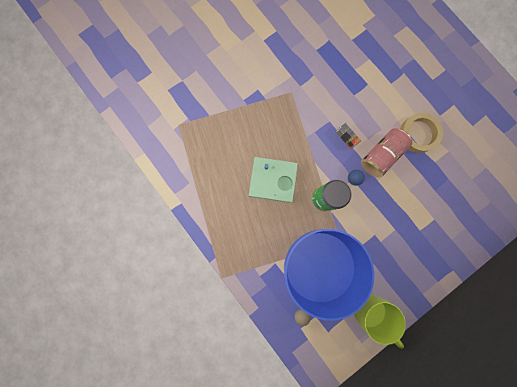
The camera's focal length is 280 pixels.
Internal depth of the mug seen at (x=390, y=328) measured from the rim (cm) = 8.6 cm
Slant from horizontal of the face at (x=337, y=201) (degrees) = 0°
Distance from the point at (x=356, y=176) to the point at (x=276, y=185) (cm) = 20.5 cm
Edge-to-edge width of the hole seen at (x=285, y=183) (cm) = 4.0 cm
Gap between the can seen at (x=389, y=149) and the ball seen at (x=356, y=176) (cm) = 1.6 cm
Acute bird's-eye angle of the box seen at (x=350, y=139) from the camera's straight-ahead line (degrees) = 38°
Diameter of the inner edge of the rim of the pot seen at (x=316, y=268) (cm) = 19.2 cm
